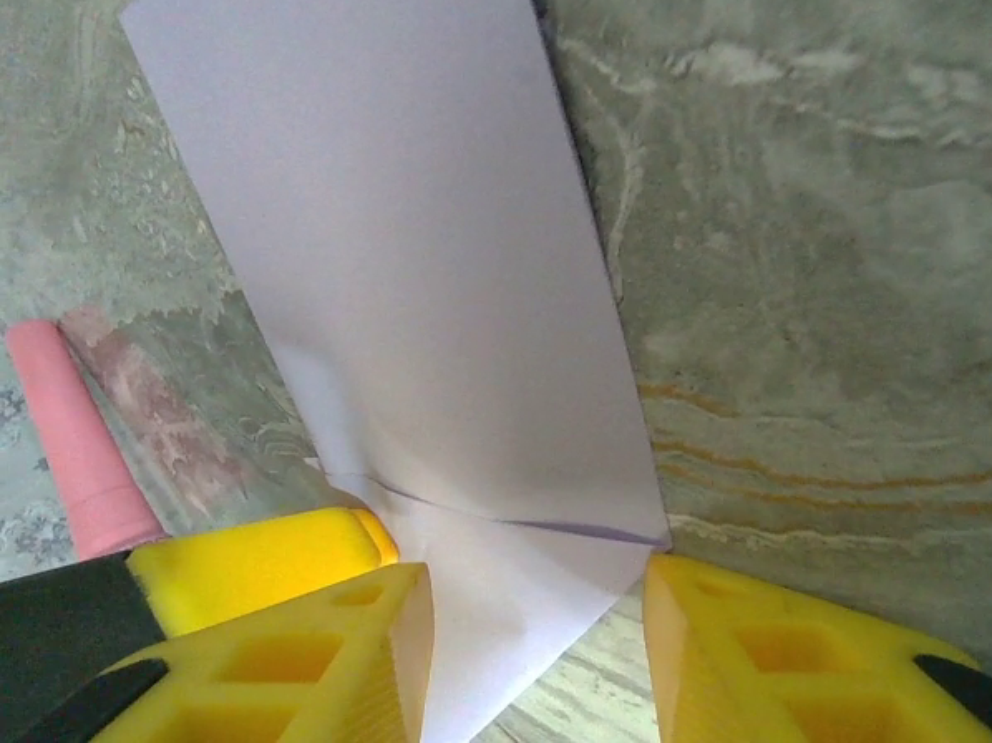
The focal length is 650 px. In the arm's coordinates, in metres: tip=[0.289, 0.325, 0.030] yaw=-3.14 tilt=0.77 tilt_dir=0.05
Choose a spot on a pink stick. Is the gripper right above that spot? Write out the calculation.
Pink stick: pixel (75, 428)
Going straight down, the gripper lands at: (587, 551)
Gap right in the picture ≈ -0.287 m
Gap up in the picture ≈ -0.097 m (as if seen from straight overhead; perspective puts the point's pixel above the landing spot)
Picture right, in the arm's axes = (cos(yaw), sin(yaw)) = (cos(-3.14), sin(-3.14)) = (-1.000, -0.002)
Picture up, in the arm's axes = (-sin(yaw), cos(yaw)) = (0.002, -1.000)
Move = gap right × picture right + gap up × picture up = -0.287 × (-1.000, -0.002) + (-0.097) × (0.002, -1.000) = (0.287, 0.098) m
Target = tip + move = (0.289, 0.325) + (0.287, 0.098) = (0.576, 0.423) m
Distance to move = √(0.287² + 0.098²) = 0.303 m
Lined up (within 0.02 m)? 0.303 ≥ 0.02, so no
